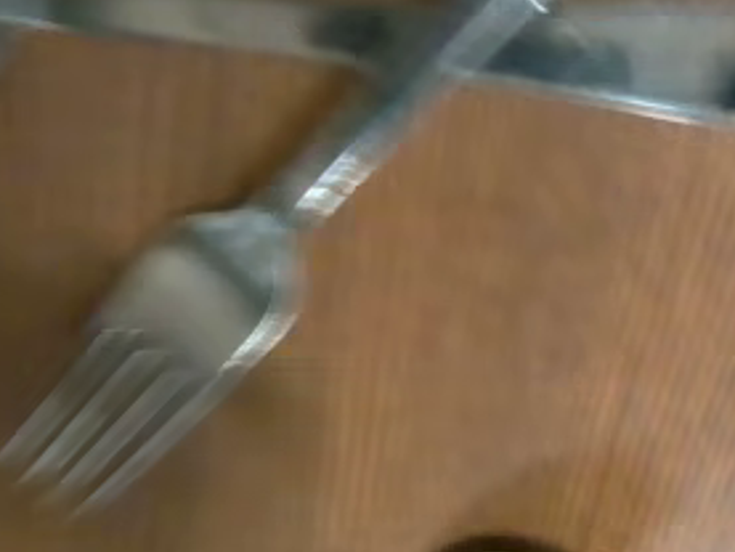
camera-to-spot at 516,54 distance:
0.149 m
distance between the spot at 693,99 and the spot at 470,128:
0.039 m
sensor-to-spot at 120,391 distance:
0.192 m
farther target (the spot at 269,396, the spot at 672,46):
the spot at 269,396
